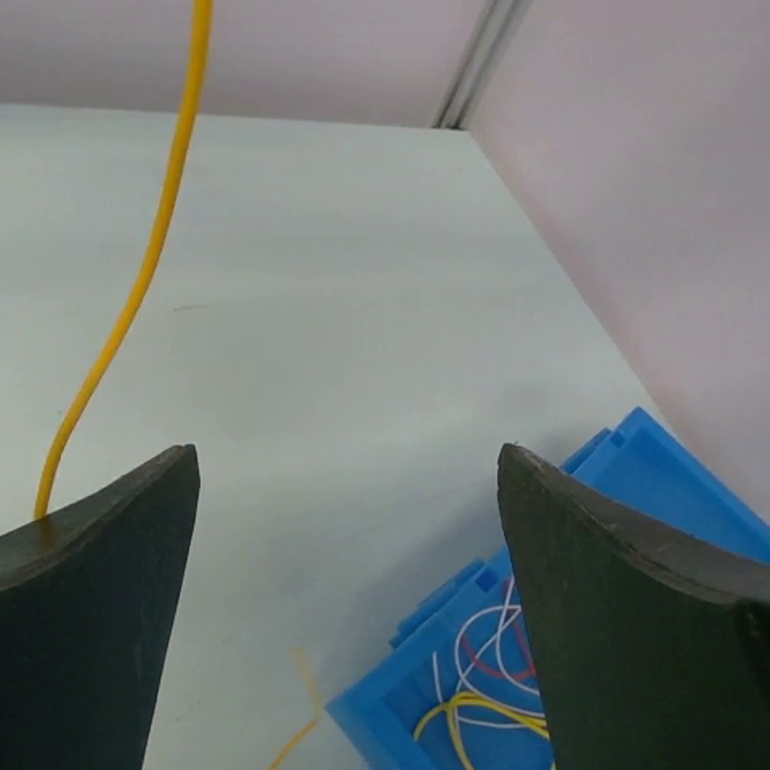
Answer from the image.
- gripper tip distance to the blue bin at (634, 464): 299 mm
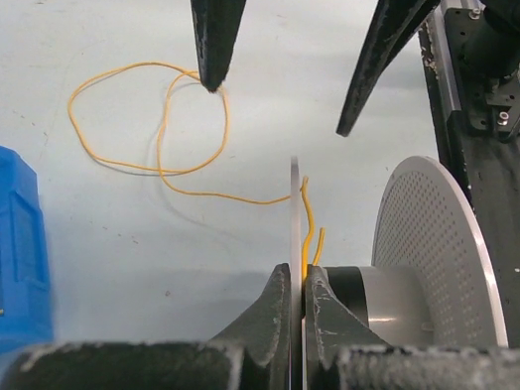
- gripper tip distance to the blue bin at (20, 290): 219 mm
